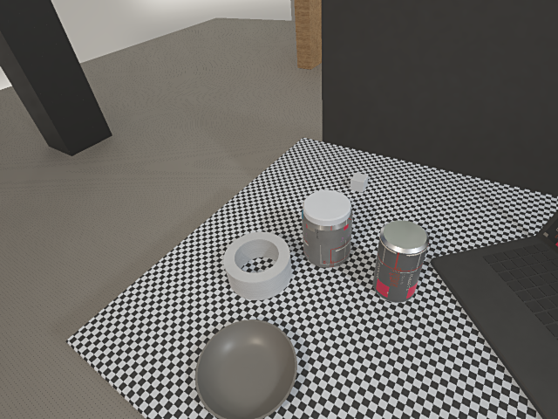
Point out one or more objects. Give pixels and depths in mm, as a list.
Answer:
- jar [327,228]: 523 mm
- bowl [246,370]: 458 mm
- cube [358,182]: 730 mm

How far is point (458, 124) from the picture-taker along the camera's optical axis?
2.730 ft

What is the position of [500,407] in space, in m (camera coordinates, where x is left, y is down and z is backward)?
(-0.268, 0.239, -0.401)

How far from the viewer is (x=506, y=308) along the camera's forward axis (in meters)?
0.485

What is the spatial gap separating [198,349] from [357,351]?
0.232 m

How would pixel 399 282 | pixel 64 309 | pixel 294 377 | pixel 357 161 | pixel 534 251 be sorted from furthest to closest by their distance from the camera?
pixel 64 309
pixel 357 161
pixel 534 251
pixel 399 282
pixel 294 377

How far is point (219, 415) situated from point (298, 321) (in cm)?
17.1

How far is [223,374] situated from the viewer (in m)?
0.457

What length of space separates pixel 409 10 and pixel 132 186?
1706mm

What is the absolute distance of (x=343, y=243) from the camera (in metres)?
0.550

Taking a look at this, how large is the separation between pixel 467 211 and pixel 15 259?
187.9 centimetres

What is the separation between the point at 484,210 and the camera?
662 mm

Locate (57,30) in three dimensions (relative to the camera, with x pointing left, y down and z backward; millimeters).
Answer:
(1359, -1092, -2024)

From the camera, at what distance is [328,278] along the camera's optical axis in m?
0.571

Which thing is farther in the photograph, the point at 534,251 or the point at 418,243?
the point at 534,251

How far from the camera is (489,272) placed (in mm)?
535

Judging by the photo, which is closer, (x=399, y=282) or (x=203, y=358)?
(x=203, y=358)

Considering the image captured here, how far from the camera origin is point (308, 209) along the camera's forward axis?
0.535m
